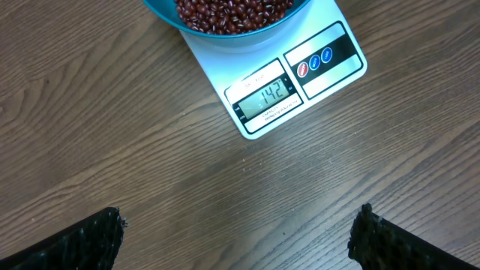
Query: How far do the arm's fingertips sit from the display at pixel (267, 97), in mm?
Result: 182mm
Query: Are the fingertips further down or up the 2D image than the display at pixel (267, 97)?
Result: down
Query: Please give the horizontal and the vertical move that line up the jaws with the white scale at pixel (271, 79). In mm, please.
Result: right 32mm, then up 12mm
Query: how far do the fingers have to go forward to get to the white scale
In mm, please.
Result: 185mm
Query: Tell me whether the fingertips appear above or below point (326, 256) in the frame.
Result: above
